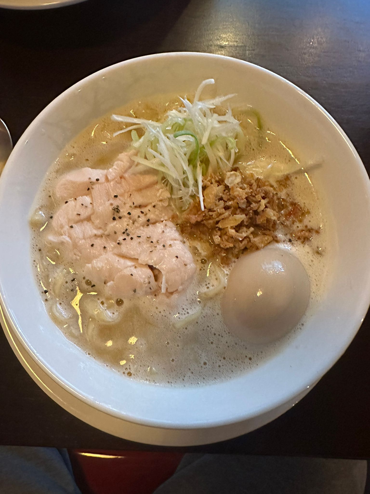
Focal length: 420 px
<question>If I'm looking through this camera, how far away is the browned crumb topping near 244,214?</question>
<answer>23.7 cm.</answer>
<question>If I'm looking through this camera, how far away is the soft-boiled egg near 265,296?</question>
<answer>22.1 cm.</answer>
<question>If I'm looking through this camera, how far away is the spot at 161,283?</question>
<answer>23.5 cm.</answer>
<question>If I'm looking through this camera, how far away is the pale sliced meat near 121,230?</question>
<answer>24.2 cm.</answer>
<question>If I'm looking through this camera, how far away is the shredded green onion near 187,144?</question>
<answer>24.5 cm.</answer>
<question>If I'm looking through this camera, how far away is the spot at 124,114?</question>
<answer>25.9 cm.</answer>
